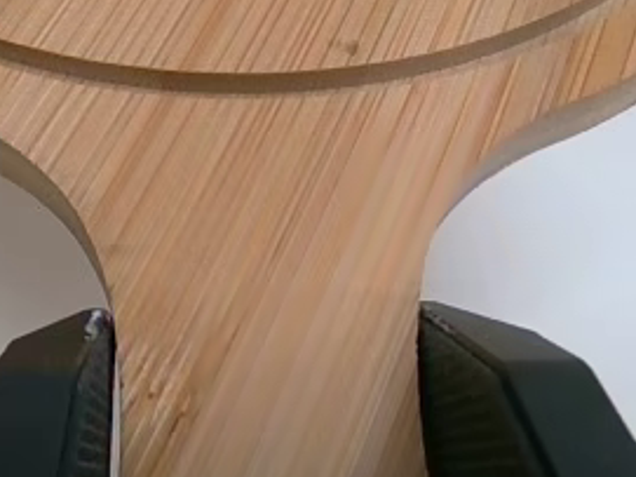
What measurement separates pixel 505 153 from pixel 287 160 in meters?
0.027

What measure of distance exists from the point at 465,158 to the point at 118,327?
0.044 m

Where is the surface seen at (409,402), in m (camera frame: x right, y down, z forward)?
(0.009, 0.016, 0.091)

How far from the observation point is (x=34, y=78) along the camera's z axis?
10.6 cm

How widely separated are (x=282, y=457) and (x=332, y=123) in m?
0.039

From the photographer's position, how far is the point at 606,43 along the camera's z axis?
0.119 metres

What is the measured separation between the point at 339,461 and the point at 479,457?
1.4cm

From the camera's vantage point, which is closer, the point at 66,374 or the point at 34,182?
the point at 66,374

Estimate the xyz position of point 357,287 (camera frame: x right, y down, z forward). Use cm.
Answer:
(0.4, 0.5, 9.7)

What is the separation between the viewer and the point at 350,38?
11.3 cm

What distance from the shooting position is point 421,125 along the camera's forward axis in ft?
0.355

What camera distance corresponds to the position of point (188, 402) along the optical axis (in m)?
0.088

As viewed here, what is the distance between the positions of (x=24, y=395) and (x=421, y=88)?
2.37 inches

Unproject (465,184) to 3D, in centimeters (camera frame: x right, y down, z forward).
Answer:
(1.6, -0.6, 10.8)

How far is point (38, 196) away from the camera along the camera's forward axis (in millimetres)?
107

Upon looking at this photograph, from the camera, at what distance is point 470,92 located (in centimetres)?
11.2

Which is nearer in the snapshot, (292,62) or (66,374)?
(66,374)

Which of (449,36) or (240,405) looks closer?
(240,405)

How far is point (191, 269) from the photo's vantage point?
0.315 ft

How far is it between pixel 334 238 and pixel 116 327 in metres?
0.025

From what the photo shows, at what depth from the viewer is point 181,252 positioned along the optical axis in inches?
3.81
